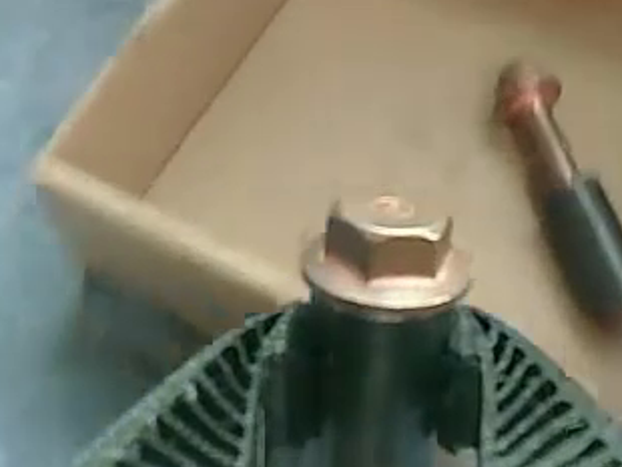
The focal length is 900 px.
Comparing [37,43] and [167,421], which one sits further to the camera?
[37,43]

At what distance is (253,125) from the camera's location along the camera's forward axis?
26.5cm

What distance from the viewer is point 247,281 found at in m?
0.191

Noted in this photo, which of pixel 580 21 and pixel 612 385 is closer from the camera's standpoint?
pixel 612 385

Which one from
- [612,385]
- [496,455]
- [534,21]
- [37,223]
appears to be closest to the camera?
[496,455]

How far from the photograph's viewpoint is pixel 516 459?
9.3 centimetres

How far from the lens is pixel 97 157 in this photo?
8.80 inches

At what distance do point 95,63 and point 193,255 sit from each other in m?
0.110

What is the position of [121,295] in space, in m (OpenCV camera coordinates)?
(-0.048, 0.016, 0.245)

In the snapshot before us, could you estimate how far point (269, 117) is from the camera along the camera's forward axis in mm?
266

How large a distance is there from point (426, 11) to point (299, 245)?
0.090 meters

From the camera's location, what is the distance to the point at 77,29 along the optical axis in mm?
286

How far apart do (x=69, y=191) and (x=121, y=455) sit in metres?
0.116

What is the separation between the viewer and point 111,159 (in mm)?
230

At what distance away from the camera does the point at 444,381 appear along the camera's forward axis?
0.113m

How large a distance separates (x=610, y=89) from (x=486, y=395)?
0.610 ft

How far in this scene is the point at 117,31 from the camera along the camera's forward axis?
0.935 ft

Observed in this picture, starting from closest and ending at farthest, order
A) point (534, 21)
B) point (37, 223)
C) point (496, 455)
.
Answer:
point (496, 455) < point (37, 223) < point (534, 21)

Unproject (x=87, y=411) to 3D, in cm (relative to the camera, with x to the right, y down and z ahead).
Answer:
(-5.3, 4.2, 23.2)

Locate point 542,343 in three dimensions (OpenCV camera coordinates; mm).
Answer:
(60, 29, 231)

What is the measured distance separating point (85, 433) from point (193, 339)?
0.032 m

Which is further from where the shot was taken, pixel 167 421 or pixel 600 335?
pixel 600 335
